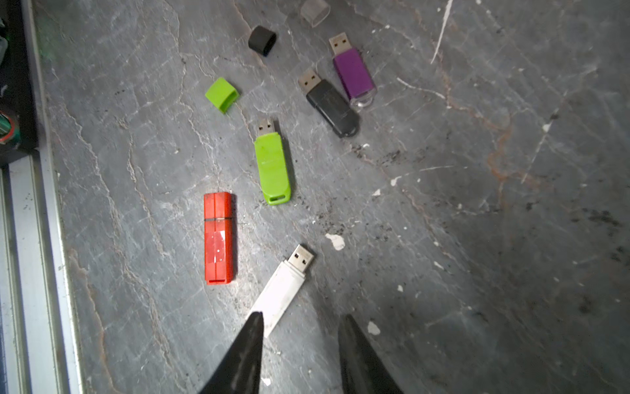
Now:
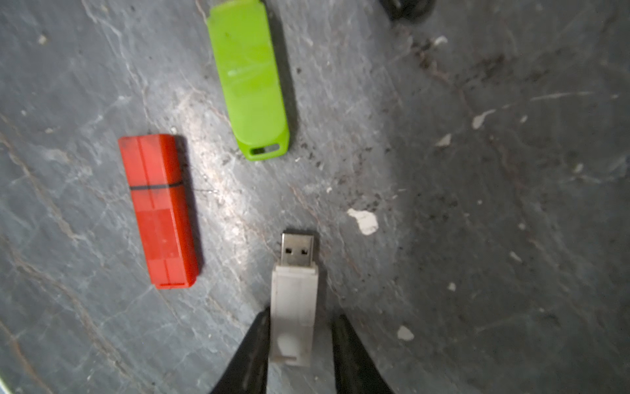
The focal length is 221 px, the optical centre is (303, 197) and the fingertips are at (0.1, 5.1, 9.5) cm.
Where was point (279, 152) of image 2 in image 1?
[285, 200]
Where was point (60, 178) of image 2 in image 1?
[165, 218]
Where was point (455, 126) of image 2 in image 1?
[381, 185]
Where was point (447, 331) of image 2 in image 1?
[404, 326]
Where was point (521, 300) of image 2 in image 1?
[452, 299]
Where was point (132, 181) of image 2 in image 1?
[206, 216]
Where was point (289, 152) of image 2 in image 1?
[290, 200]
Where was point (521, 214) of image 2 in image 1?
[433, 235]
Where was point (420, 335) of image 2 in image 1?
[385, 330]
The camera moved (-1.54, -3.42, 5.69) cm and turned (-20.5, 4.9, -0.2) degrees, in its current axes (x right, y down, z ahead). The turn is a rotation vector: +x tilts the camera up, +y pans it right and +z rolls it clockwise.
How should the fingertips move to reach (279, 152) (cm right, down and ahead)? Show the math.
Same point in image 1: (285, 200)
Lens distortion: small, but non-square pixels can throw off triangulation
Depth by eye ~ 7.5 cm
Right of the camera = (x - centre x) * depth / focal length = (279 - 303) * 7.5 / 221 = -0.8 cm
Down from the camera = (y - centre y) * depth / focal length = (152 - 197) * 7.5 / 221 = -1.5 cm
From the fingertips = (right, down, depth) - fingertips = (-0.8, -1.5, 7.5) - (0.1, 5.1, 9.5) = (-0.9, -6.6, -2.0) cm
If I closed now, would that point be between the fingertips? no
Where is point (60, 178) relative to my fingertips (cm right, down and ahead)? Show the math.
Same point in image 1: (165, 218)
Lens distortion: small
Corrected for the turn = (165, 218) rotated by (20.5, -4.9, 0.2) degrees = (132, 136)
Parallax in x = 132 - 60 = 72 px
Pixels from centre = 132 - 303 = -171 px
Depth = (focal length * move right - pixels from centre * move ahead) / parallax = (221 * (-1.54) - (-171) * 5.69) / 72 = (-340.34 - (-972.99)) / 72 = 632.65 / 72 = 8.8 cm
Right of the camera = (x - centre x) * depth / focal length = (60 - 303) * 8.8 / 221 = -9.7 cm
Down from the camera = (y - centre y) * depth / focal length = (178 - 197) * 8.8 / 221 = -0.8 cm
From the fingertips = (right, down, depth) - fingertips = (-9.7, -0.8, 8.8) - (0.1, 5.1, 9.5) = (-9.8, -5.9, -0.7) cm
If I closed now, would that point be between the fingertips? no
